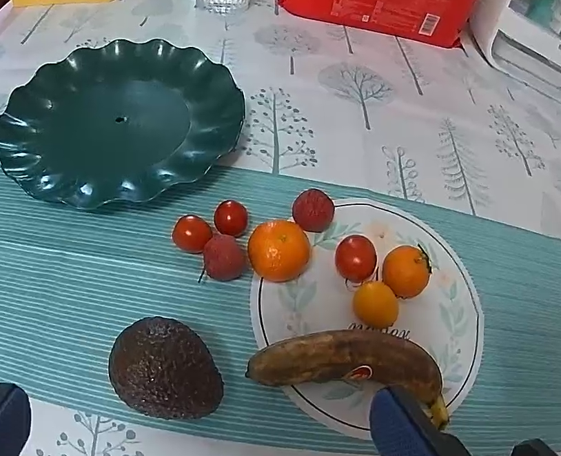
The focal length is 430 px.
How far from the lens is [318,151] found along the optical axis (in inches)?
16.11

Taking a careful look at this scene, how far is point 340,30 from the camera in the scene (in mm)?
566

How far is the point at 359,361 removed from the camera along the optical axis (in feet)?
0.87

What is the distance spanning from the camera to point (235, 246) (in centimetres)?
29.9

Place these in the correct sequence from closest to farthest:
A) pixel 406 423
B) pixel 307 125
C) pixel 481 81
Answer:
pixel 406 423 → pixel 307 125 → pixel 481 81

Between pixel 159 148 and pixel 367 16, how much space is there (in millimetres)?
388

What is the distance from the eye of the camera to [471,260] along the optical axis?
1.219 feet

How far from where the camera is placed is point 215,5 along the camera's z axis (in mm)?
538

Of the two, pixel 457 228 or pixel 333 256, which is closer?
pixel 333 256

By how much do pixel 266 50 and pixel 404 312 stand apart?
1.154ft

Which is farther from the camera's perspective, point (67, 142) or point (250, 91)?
point (250, 91)

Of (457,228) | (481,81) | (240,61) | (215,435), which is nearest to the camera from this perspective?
(215,435)

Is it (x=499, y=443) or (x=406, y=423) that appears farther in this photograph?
(x=499, y=443)

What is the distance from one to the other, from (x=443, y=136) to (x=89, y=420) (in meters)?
0.45

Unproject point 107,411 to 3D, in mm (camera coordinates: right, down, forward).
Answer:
(-111, 121, 243)

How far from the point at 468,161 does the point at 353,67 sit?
18.1 centimetres

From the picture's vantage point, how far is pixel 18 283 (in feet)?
0.92

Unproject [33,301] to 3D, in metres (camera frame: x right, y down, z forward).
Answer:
(-0.183, 0.053, 0.274)

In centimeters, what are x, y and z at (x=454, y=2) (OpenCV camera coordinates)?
(26.8, -32.7, 52.1)

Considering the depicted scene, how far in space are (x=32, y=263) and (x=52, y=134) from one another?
0.14 m

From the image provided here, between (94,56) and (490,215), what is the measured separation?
46.0 centimetres

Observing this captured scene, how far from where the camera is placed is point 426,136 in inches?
18.05

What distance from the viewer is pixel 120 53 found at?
42.6cm
